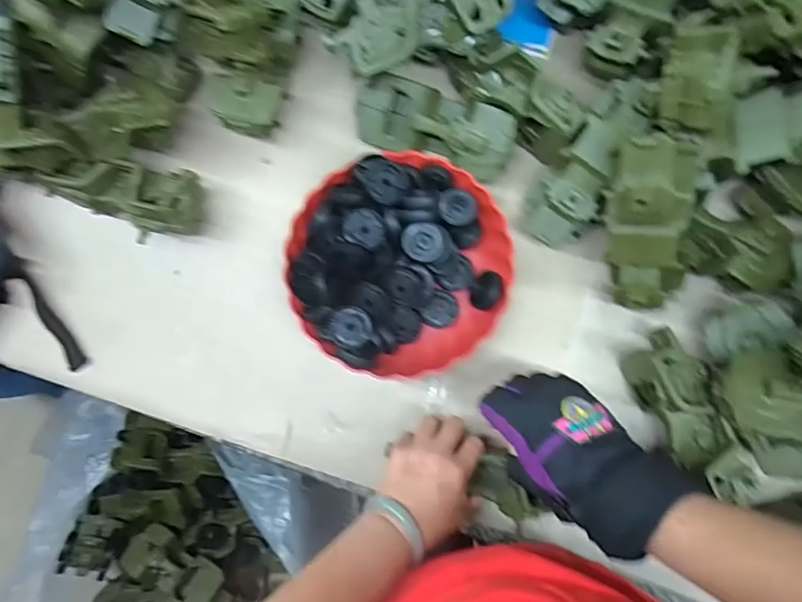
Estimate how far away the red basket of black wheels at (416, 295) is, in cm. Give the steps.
Endpoints: (285, 263), (514, 263)
Actual size ≈ 24.8 cm
Size in the image = 514 − 285 = 229 px
Focal length ≈ 510 px
Depth = focal length × actual size / size in the image = 510 × 24.8 / 229 = 55.2 cm
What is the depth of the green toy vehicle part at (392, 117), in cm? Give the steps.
Endpoints: (355, 104), (437, 104)
Actual size ≈ 9.3 cm
Size in the image = 437 − 355 = 82 px
Depth = focal length × actual size / size in the image = 510 × 9.3 / 82 = 57.8 cm
